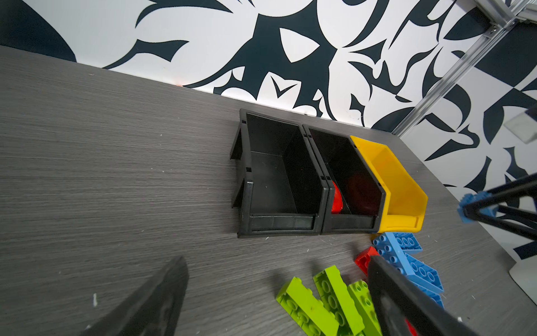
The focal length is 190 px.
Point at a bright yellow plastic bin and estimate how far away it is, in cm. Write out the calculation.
Pixel: (405, 201)
Opposite edges: (382, 144), (408, 232)
Apparent span = sqrt((408 - 382)^2 + (232 - 144)^2) = 92 px
Real span: about 18.9 cm
Depth = focal length * real span / apparent span = 190 * 18.9 / 92 = 39.0 cm
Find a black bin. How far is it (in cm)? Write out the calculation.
Pixel: (280, 196)
Opposite edges: (277, 119), (281, 233)
Apparent span = sqrt((281 - 277)^2 + (233 - 119)^2) = 114 px
Real span: about 19.0 cm
Depth = focal length * real span / apparent span = 190 * 19.0 / 114 = 31.7 cm
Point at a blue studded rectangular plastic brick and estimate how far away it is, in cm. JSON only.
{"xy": [418, 272], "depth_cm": 29.9}
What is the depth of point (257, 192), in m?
0.316
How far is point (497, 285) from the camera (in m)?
0.399
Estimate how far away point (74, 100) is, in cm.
30.5
